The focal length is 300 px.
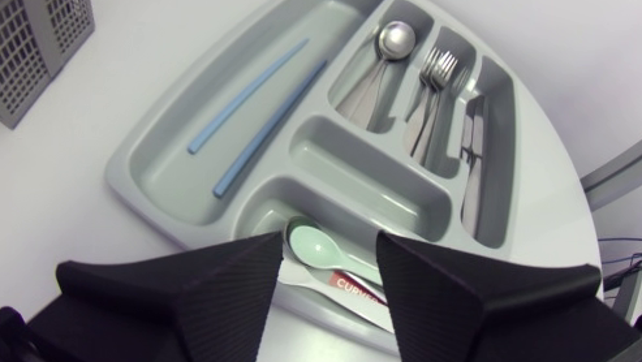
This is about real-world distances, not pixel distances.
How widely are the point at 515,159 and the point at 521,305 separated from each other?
0.26 metres

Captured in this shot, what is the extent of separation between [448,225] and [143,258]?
20.9cm

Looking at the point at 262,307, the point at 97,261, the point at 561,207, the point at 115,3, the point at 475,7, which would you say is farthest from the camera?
the point at 475,7

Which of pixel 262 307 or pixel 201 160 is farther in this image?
pixel 201 160

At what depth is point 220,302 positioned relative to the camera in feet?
0.21

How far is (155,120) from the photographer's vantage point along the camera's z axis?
16.6cm

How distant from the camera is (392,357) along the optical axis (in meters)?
0.18

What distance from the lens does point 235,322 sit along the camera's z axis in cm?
7.2

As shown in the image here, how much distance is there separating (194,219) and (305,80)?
16.1 cm

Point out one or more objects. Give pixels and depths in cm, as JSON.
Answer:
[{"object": "metal spoon", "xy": [395, 39], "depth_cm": 31.0}, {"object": "green spoon", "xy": [318, 248], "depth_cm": 19.1}, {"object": "drawer organizer", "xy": [358, 163], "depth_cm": 21.5}]

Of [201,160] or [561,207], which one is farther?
[561,207]

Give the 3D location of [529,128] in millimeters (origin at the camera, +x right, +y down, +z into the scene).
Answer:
(330, -79, 381)

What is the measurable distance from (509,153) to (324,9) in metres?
0.28

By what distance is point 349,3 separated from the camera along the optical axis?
33.4 cm

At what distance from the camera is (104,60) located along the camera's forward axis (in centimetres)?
20.9

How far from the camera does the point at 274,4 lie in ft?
0.74

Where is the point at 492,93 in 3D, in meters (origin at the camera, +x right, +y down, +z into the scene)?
(0.230, -0.115, 0.336)

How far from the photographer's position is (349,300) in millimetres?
189
